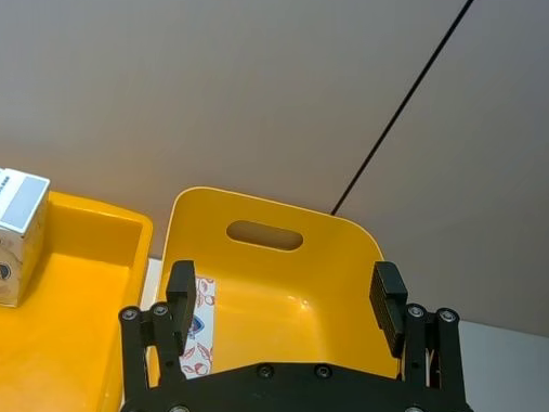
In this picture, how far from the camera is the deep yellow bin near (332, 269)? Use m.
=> Roughly 0.459 m
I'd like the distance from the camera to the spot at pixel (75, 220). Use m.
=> Roughly 0.381 m
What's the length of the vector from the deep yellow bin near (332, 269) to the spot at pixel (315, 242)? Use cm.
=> Roughly 3.9 cm
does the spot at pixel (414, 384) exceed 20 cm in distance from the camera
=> No
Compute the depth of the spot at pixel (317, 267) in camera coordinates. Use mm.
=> Roughly 465 mm
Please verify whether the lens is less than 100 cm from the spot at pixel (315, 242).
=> Yes
